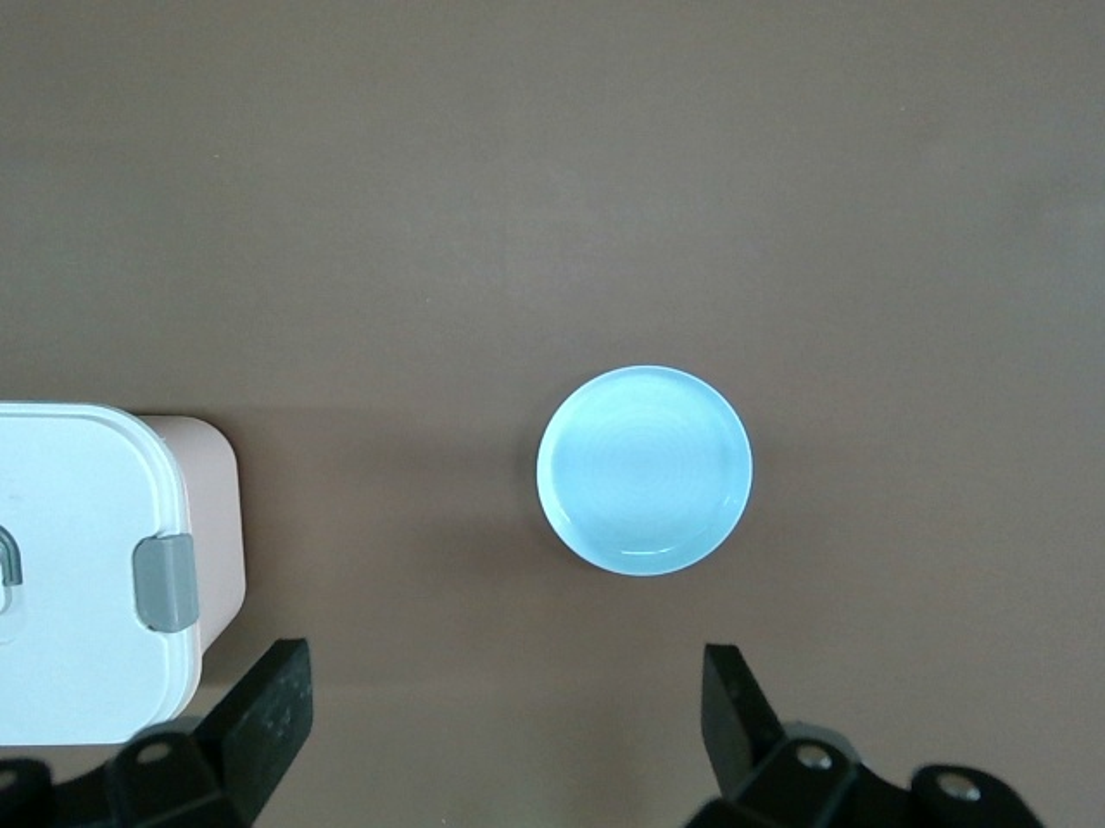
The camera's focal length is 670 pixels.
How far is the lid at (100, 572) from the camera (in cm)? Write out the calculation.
True size ~ 23.5 cm
Endpoints: (100, 407), (100, 742)
Apparent size = 742 - 407 = 335 px
Depth = focal length * true size / apparent size = 670 * 23.5 / 335 = 47.0 cm
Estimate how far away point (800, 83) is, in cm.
55.0
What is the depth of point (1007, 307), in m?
0.570
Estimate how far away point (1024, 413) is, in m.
0.581
